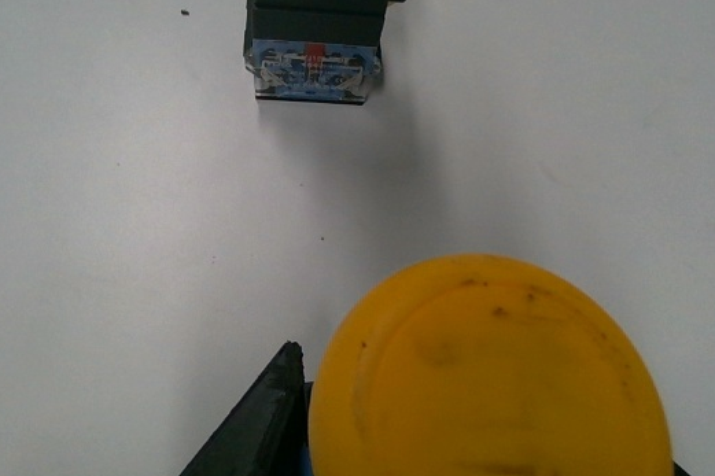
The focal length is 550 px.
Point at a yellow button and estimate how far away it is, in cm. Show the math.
Position in the image: (486, 419)
Edge pixels: (310, 408), (662, 408)
Size in the image = 662 - 310 = 352 px
Actual size ≈ 4.1 cm
Depth = focal length · actual size / size in the image = 550 · 4.1 / 352 = 6.4 cm
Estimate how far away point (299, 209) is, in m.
0.143
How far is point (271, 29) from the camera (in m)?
0.129
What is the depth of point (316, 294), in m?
0.135
